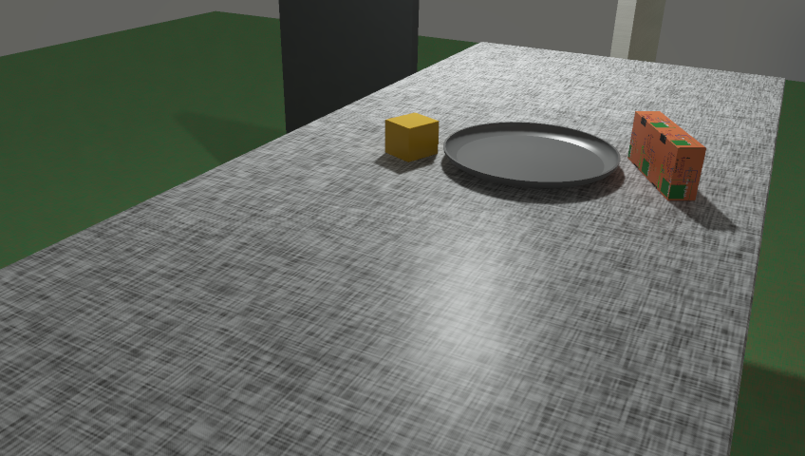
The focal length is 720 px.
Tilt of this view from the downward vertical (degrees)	64°
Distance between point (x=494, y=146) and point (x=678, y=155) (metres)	0.256 m
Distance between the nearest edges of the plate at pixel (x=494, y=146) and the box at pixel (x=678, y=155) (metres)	0.023 m
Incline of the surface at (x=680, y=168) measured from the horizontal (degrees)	90°
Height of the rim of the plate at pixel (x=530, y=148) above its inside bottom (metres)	0.014 m
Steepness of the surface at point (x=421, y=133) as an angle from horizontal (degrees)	90°
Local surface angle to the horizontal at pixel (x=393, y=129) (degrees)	90°
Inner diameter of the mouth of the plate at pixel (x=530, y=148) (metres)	0.224 m
